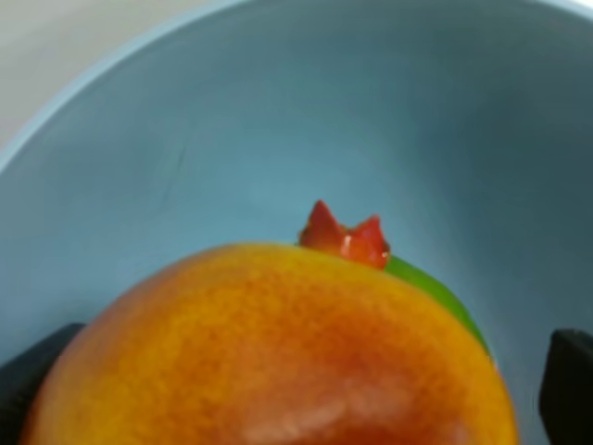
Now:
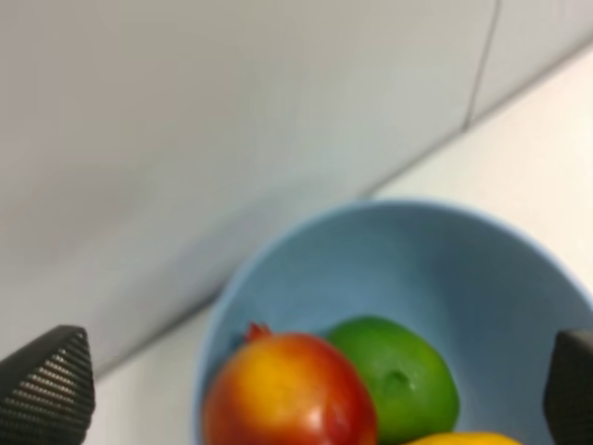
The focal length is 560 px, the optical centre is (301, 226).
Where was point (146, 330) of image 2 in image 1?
out of view
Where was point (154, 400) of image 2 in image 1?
out of view
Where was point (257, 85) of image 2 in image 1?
out of view
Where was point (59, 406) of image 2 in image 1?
on the gripper
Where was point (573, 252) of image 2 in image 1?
out of view
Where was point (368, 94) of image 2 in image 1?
out of view
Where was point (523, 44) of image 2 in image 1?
out of view
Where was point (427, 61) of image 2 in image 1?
out of view
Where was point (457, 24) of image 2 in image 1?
out of view
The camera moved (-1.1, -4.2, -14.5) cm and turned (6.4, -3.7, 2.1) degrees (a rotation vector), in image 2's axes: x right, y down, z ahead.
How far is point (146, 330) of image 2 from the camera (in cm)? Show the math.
Match in image 1: out of view, so can't triangulate
Depth ≈ 36.3 cm
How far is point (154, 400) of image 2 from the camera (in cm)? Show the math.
Match in image 1: out of view, so can't triangulate
Depth ≈ 31.2 cm
